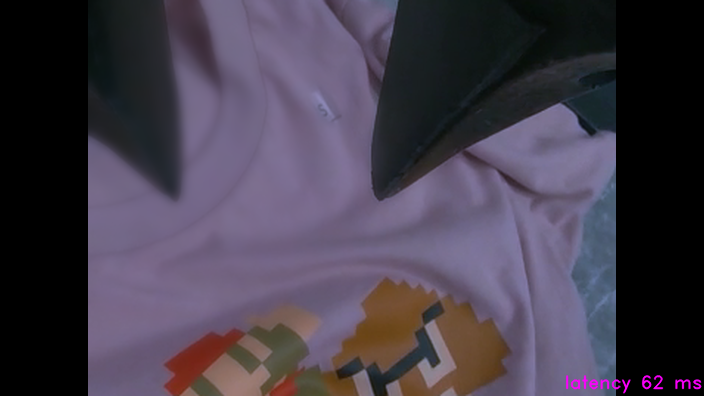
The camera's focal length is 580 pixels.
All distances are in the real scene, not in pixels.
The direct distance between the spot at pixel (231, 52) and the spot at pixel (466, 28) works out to 233 millimeters.
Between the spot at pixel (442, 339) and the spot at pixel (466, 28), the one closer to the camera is the spot at pixel (466, 28).
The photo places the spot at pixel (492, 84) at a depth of 85 millimeters.
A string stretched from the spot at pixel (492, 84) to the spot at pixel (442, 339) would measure 246 millimeters.
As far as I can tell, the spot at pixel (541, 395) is 341 millimeters from the camera.
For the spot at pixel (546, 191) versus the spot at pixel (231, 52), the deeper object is the spot at pixel (546, 191).
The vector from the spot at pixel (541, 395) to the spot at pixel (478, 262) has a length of 83 millimeters.
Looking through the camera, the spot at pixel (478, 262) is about 349 millimeters away.
